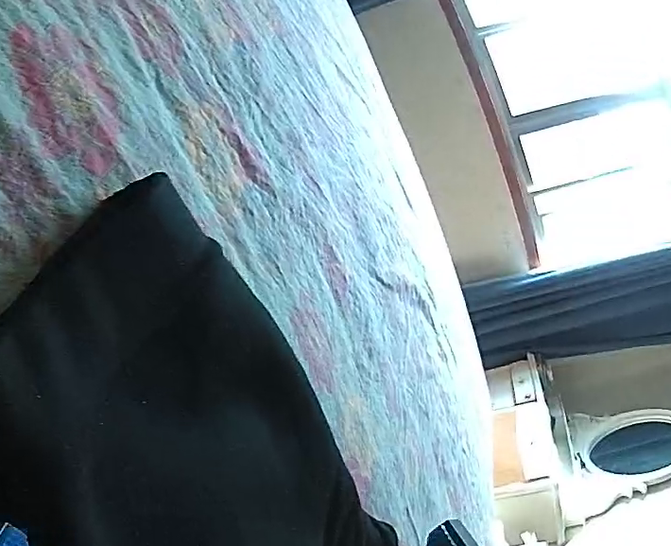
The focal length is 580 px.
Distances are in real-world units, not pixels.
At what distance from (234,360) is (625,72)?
3344 millimetres

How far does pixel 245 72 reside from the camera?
16.87 inches

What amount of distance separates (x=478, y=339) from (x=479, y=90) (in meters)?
1.365

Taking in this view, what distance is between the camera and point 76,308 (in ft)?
0.482

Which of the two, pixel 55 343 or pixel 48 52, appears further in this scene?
pixel 48 52

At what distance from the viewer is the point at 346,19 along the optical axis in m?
1.268

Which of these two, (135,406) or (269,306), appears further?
(269,306)

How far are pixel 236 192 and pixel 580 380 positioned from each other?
340.2cm

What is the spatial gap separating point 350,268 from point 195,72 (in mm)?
257

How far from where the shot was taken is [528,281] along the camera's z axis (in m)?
3.115

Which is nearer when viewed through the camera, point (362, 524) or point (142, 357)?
point (142, 357)

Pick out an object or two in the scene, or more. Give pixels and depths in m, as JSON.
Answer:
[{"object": "black pants", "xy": [185, 499], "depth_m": 0.166}]

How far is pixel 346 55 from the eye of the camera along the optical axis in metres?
0.993

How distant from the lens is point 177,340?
18.1 cm

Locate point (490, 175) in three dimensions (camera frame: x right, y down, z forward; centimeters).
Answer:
(85.3, -54.5, 305.5)

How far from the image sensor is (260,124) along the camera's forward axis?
0.421 meters

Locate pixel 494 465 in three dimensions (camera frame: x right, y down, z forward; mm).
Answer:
(771, 858, 2534)

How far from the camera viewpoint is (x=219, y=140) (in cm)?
33.8
